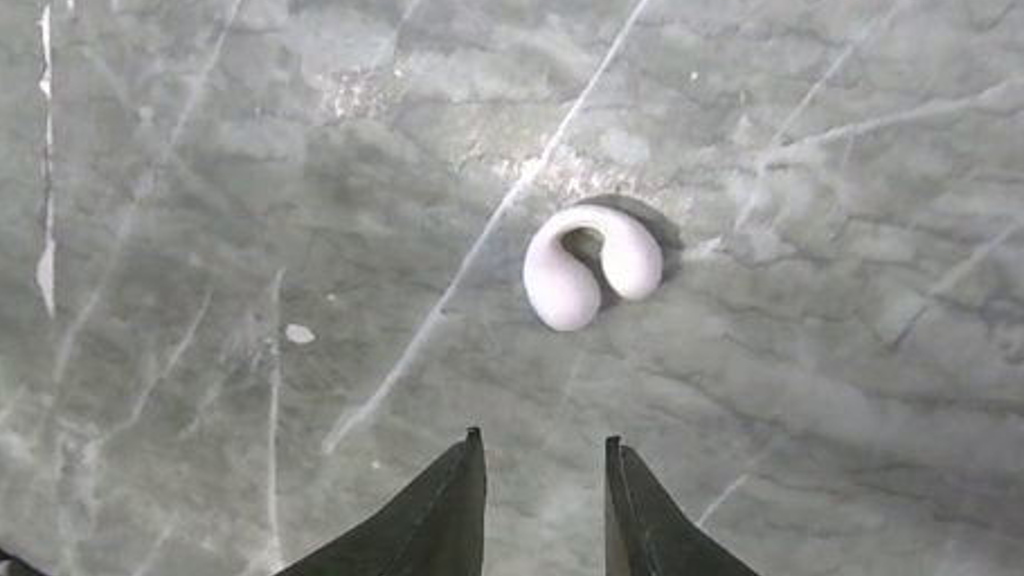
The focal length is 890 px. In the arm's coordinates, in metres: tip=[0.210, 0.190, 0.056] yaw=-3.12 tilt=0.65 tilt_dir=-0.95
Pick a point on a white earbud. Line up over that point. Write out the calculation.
White earbud: pixel (563, 291)
Spot straight below the gripper: (635, 372)
Gap right in the picture: about -0.013 m
Gap up in the picture: about 0.018 m
Picture right, in the arm's axes = (cos(yaw), sin(yaw)) = (cos(-3.12), sin(-3.12)) = (-1.000, -0.022)
Picture up, in the arm's axes = (-sin(yaw), cos(yaw)) = (0.022, -1.000)
Move = gap right * picture right + gap up * picture up = -0.013 * (-1.000, -0.022) + 0.018 * (0.022, -1.000) = (0.013, -0.018) m
Target = tip + move = (0.210, 0.190) + (0.013, -0.018) = (0.223, 0.172) m
Length of the move = sqrt(0.013^2 + (-0.018)^2) = 0.022 m
Lined up to begin with (within 0.02 m)? 0.022 >= 0.02, so no
